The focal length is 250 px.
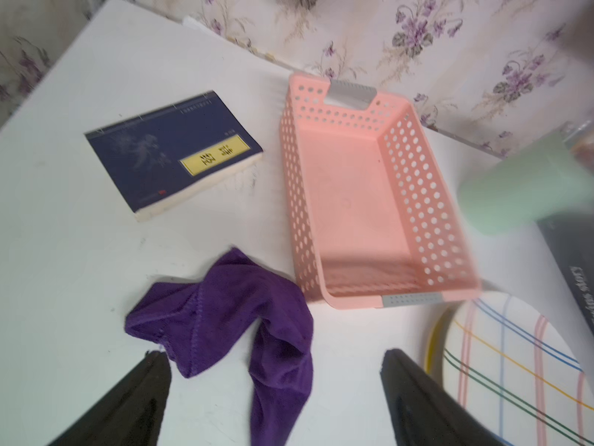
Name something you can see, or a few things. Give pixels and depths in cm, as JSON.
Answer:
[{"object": "cloth", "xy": [235, 320], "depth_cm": 25.3}, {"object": "plate", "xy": [504, 366], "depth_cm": 34.3}]

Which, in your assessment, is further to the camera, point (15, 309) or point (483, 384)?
point (483, 384)

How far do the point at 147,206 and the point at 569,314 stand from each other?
27.68 inches

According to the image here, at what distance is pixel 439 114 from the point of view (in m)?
0.581

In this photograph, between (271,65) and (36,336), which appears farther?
(271,65)

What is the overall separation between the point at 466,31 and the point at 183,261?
1.881ft

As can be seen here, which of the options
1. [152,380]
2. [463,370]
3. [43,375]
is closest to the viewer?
[152,380]

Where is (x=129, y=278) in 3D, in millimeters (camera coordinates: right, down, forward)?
(-182, 56, 256)

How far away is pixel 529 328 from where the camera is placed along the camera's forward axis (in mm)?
378

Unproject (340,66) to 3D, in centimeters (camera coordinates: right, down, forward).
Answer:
(8.4, -29.1, 50.1)

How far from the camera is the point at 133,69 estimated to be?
1.155 ft

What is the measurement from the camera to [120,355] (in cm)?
23.2

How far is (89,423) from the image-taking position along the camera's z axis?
0.192 feet

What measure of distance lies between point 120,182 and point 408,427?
0.330 meters

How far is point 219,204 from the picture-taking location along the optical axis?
319mm

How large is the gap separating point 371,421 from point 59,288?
1.175 feet

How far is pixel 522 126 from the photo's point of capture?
596 millimetres

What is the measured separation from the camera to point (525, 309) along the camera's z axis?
0.385m
